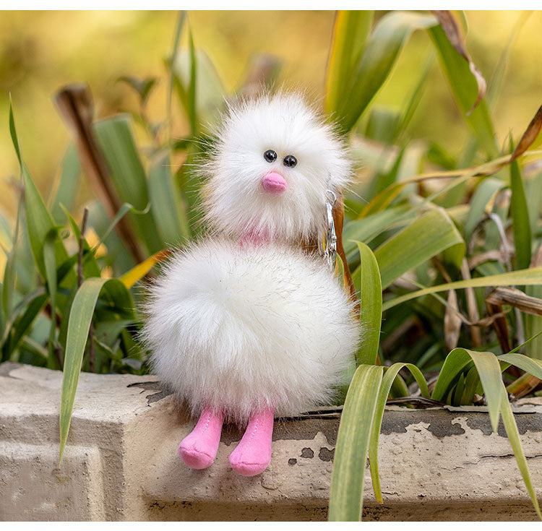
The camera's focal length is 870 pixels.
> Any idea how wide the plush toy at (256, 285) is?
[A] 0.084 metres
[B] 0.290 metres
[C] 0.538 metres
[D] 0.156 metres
A
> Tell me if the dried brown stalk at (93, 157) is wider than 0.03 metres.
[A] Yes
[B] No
B
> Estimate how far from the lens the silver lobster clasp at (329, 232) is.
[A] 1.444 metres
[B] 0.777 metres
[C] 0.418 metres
C
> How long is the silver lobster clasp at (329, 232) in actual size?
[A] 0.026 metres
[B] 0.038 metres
B
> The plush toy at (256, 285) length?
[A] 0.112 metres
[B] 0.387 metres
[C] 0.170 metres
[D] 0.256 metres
C
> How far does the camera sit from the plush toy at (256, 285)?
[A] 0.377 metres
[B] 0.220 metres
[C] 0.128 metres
A
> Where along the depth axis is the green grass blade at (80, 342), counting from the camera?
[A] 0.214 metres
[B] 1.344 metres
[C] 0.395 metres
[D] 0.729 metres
C
